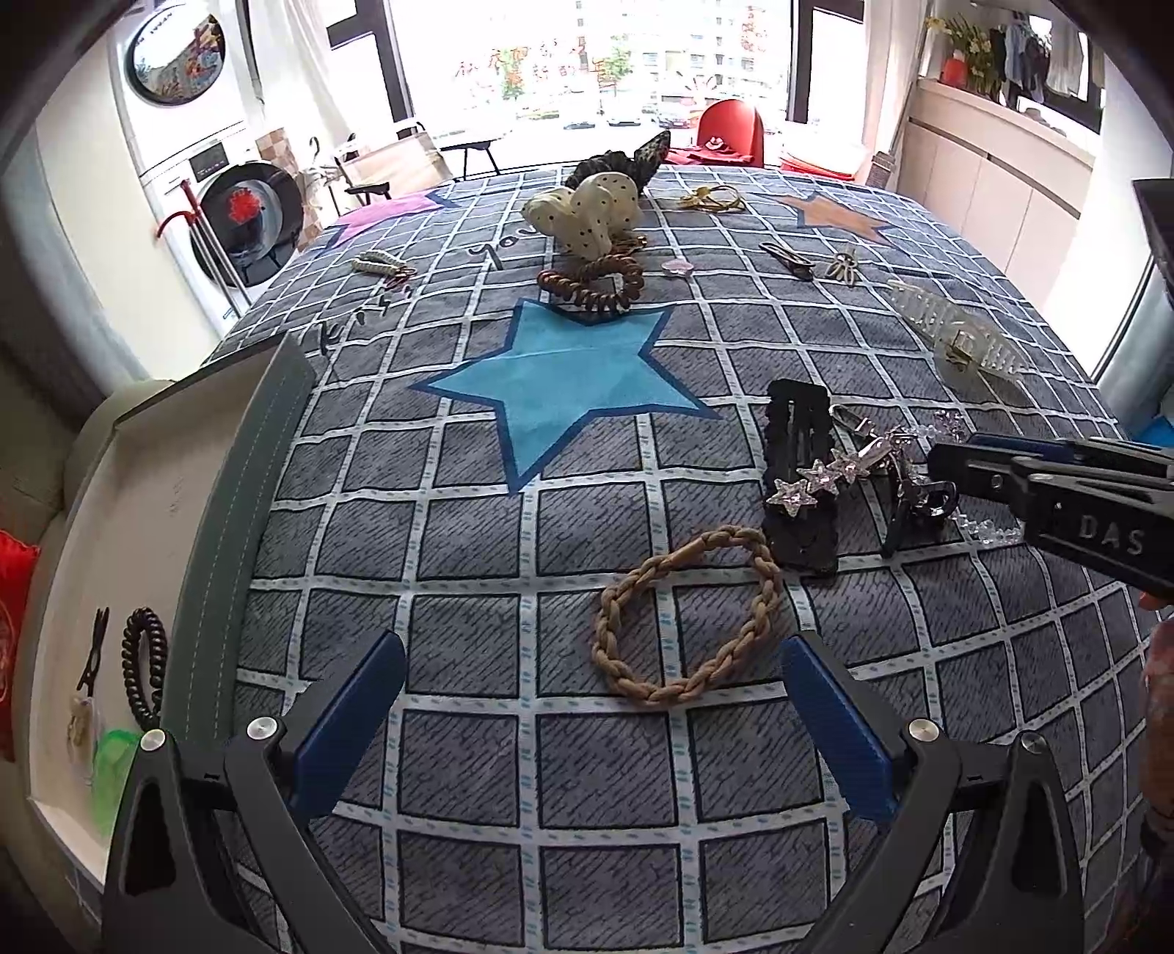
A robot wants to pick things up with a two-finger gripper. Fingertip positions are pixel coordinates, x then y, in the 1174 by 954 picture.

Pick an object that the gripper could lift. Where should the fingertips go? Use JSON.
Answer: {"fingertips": [[526, 297], [654, 284]]}

